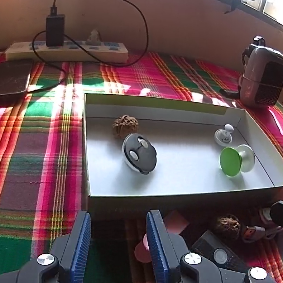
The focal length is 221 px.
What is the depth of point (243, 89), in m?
0.375
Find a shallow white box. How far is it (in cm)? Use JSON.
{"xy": [175, 195], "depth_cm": 16.2}
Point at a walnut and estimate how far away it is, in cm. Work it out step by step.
Location: (125, 126)
Edge pixels: (113, 132), (136, 119)
Apparent size = sqrt((136 - 113)^2 + (132 - 119)^2) = 26 px
Physical size ≈ 2.9 cm
Distance from the camera = focal length * physical size / apparent size = 221 * 2.9 / 26 = 24.6 cm
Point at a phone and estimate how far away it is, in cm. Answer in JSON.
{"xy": [7, 82], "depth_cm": 29.6}
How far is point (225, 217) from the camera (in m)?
0.164
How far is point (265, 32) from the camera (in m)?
0.489
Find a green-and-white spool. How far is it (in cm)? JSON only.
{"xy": [236, 161], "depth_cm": 21.9}
